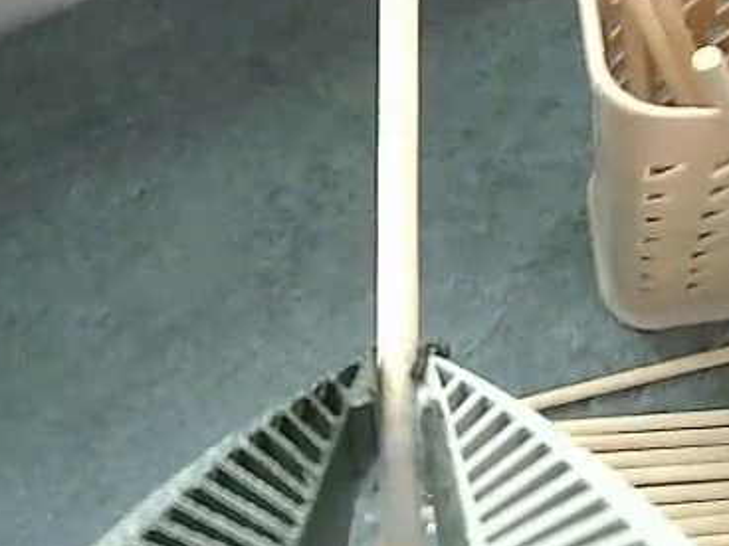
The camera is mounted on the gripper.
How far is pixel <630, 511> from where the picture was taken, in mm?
92
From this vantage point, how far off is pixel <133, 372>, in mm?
378
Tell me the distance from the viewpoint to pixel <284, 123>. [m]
0.402
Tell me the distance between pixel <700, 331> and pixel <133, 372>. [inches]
8.9
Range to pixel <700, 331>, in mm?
322
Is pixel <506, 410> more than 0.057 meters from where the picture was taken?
Yes
